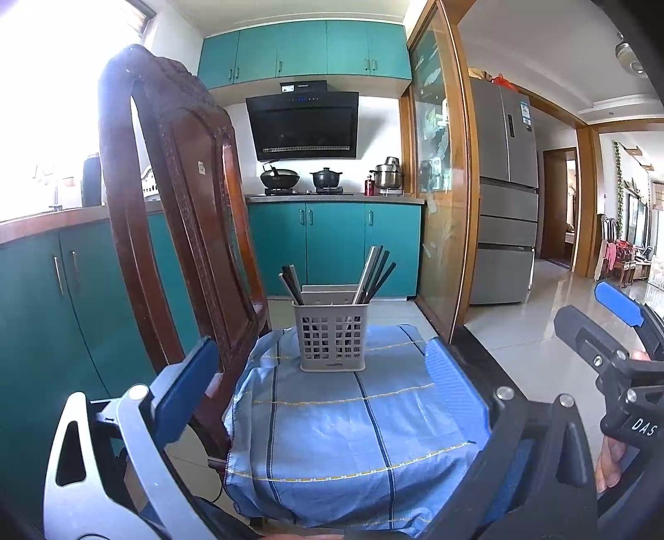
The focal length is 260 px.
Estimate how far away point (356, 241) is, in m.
1.80
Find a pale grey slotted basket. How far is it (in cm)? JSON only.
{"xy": [330, 325], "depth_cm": 46.6}
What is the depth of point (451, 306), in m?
1.29
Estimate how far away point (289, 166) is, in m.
2.13
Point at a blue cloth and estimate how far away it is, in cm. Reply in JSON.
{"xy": [367, 449], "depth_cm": 30.0}
